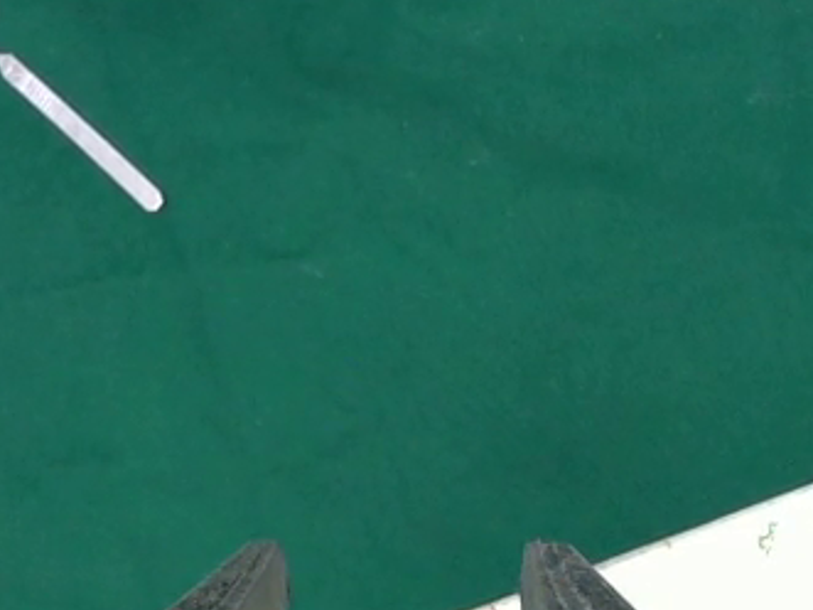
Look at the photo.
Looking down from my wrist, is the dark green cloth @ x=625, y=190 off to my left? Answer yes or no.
No
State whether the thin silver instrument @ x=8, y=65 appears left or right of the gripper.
Going by the photo, left.
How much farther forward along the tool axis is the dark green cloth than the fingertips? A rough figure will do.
Roughly 16 cm.
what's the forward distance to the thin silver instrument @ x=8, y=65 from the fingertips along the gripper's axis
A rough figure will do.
About 28 cm.
